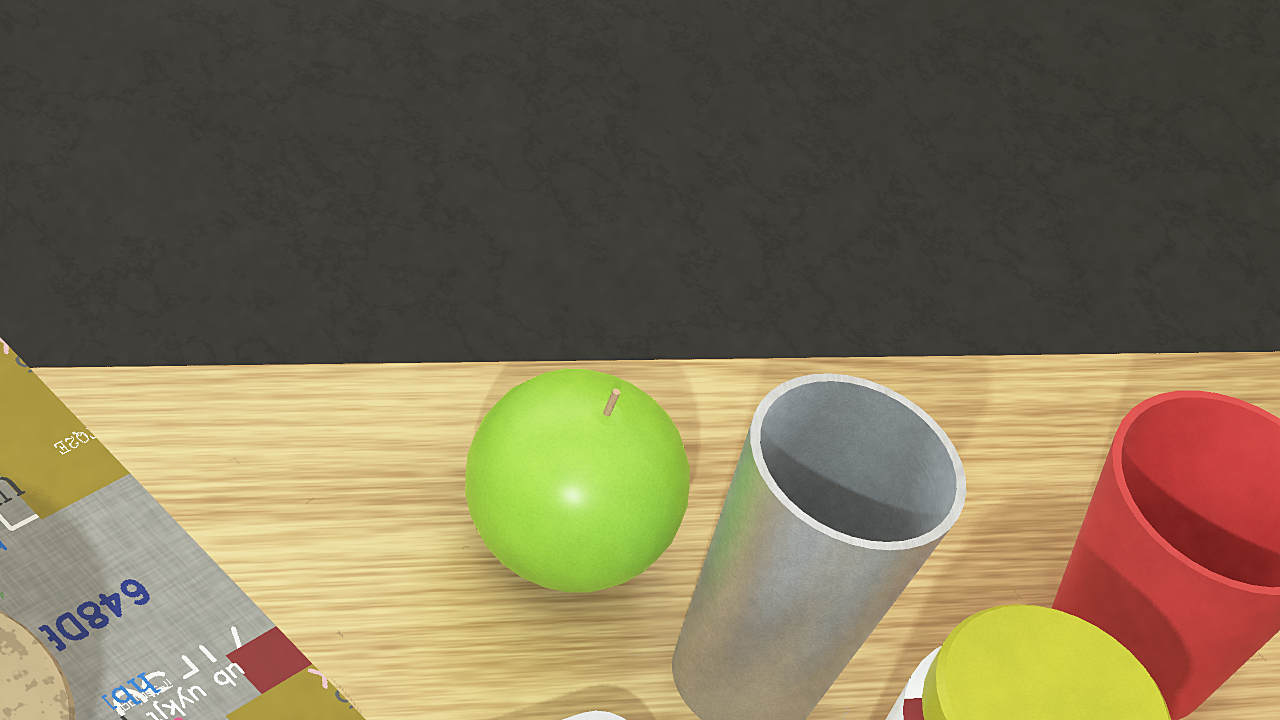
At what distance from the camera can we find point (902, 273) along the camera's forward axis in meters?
2.635

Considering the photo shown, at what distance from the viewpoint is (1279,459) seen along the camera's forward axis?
3.530 ft

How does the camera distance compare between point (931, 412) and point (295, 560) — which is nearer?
point (295, 560)

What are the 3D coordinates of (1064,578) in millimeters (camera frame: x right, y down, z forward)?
(139, 72, 1084)

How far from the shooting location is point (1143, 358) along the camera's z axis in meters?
1.206

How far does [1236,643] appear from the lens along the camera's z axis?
1044 mm

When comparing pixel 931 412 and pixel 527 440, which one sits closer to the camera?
pixel 527 440

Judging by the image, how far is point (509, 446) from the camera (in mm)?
1011

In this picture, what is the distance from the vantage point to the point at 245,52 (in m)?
2.580

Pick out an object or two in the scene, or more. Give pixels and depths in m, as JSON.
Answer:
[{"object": "cup", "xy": [1206, 514], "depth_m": 1.097}]

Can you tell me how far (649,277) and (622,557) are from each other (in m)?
1.535

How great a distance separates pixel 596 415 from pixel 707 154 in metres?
1.660

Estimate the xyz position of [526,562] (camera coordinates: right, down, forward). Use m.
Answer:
(-0.035, 0.062, 1.017)

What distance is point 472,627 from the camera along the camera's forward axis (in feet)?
3.372

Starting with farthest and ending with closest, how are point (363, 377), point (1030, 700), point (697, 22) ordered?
point (697, 22) → point (363, 377) → point (1030, 700)

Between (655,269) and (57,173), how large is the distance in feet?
1.516

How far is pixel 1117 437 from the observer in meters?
1.045

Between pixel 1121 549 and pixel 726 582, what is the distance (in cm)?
13.3
